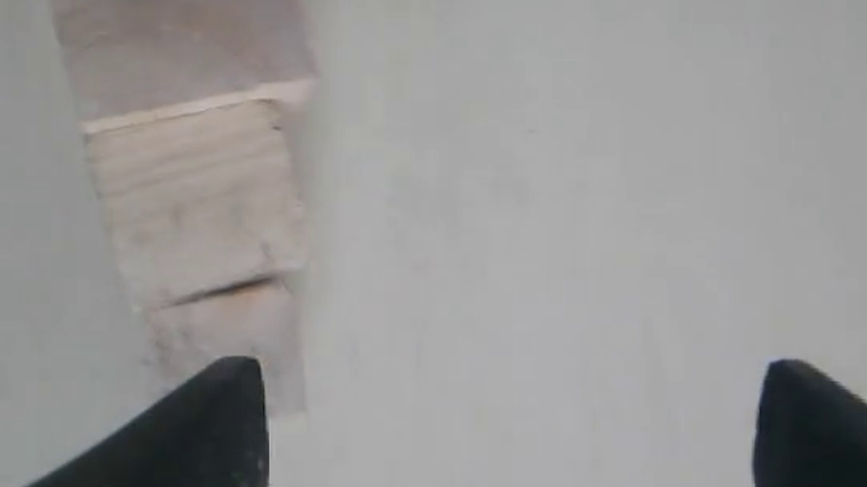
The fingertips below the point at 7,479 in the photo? No.
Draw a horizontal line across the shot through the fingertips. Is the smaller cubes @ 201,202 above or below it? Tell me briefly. In the shot, the smaller cubes @ 201,202 is above the fingertips.
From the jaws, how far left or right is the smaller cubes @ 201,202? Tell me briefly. About 84 mm to the left.
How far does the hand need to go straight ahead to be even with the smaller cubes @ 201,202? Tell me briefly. The smaller cubes @ 201,202 is 106 mm ahead.
